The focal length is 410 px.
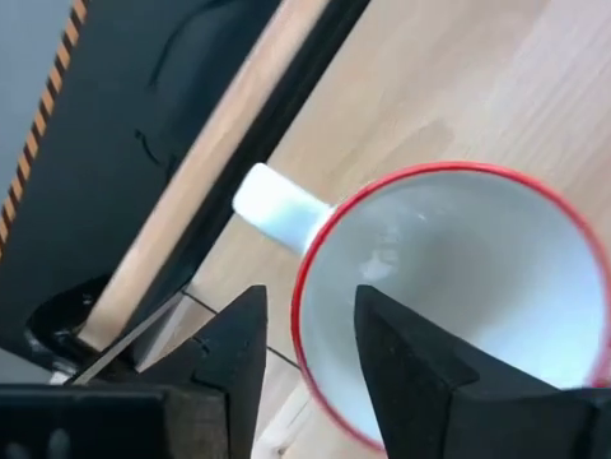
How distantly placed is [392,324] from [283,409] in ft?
0.635

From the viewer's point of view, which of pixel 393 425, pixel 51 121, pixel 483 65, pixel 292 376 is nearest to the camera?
pixel 393 425

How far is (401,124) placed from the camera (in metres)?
0.209

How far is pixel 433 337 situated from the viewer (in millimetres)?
77

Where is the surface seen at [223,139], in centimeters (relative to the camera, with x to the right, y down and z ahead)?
(-4.8, -5.2, 23.8)

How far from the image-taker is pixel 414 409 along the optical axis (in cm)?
7.3

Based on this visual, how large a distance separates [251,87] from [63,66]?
1036 mm

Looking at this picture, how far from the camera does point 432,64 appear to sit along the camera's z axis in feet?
0.676

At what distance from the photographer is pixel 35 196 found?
102.5 centimetres

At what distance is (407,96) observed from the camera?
0.208m

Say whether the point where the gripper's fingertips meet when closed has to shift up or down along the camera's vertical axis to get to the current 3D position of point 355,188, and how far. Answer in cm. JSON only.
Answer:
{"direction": "up", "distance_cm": 4.1}

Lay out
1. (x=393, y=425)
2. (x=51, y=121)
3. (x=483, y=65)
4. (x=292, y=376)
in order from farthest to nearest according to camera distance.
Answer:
(x=51, y=121) → (x=292, y=376) → (x=483, y=65) → (x=393, y=425)

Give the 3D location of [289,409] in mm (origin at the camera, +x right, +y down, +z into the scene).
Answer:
(-10, 110, 250)

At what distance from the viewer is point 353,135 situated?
0.210 m

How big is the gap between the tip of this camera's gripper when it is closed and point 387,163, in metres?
0.120

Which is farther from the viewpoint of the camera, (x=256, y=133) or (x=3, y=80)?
(x=3, y=80)

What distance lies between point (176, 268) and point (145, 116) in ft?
1.602

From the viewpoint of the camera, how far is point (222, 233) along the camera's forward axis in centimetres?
21.7

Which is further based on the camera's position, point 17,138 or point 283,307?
point 17,138

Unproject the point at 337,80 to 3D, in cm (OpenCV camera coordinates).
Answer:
(1.6, -7.4, 20.7)

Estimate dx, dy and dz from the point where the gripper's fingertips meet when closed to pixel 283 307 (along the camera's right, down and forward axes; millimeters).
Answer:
(-15, 21, 109)

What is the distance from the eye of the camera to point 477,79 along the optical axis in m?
0.207

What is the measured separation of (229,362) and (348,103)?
16.9 centimetres

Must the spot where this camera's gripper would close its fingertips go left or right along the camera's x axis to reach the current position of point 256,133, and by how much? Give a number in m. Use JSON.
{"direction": "left", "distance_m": 0.030}

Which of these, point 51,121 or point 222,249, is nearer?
point 222,249

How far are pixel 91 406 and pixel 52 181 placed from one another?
3.866 ft

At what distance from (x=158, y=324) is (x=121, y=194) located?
2.758 feet
